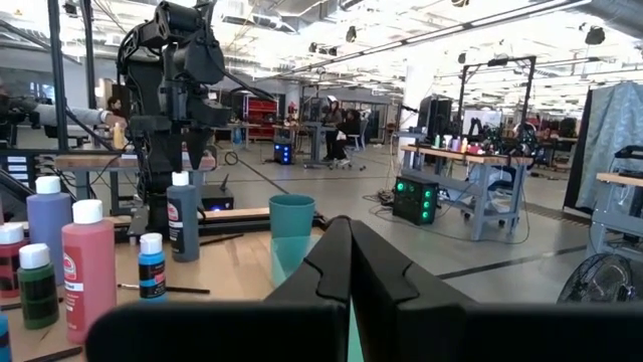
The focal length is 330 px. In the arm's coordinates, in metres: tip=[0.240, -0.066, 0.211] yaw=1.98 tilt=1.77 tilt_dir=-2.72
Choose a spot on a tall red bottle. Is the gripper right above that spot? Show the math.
Tall red bottle: pixel (87, 234)
Spot straight below the gripper: below the picture
Error right in the picture ≈ -0.262 m
Error up in the picture ≈ 0.235 m
Picture right, in the arm's axes = (cos(yaw), sin(yaw)) = (cos(1.98), sin(1.98)) = (-0.398, 0.917)
Picture up, in the arm's axes = (-sin(yaw), cos(yaw)) = (-0.917, -0.398)
Move = error right × picture right + error up × picture up = -0.262 × (-0.398, 0.917) + 0.235 × (-0.917, -0.398) = (-0.111, -0.334) m
Target = tip + move = (0.240, -0.066) + (-0.111, -0.334) = (0.129, -0.400) m
Length of the move = √((-0.111)² + (-0.334)²) = 0.352 m
Lined up (within 0.02 m)? 0.352 ≥ 0.02, so no
